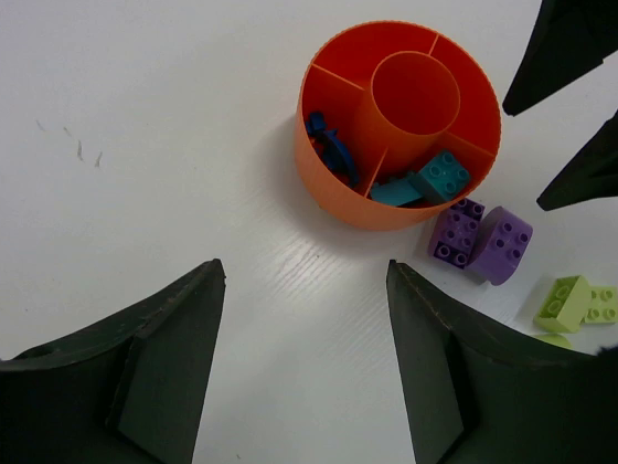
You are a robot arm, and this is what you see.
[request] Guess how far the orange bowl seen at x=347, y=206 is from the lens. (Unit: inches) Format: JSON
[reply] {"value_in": 12.4}
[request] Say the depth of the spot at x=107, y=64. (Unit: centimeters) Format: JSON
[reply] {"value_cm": 37.8}
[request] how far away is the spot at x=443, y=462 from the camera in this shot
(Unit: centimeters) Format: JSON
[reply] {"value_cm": 8.6}
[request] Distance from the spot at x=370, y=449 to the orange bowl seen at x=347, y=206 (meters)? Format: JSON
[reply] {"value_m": 0.190}
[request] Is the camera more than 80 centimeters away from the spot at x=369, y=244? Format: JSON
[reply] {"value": false}
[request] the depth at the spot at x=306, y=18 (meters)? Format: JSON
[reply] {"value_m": 0.413}
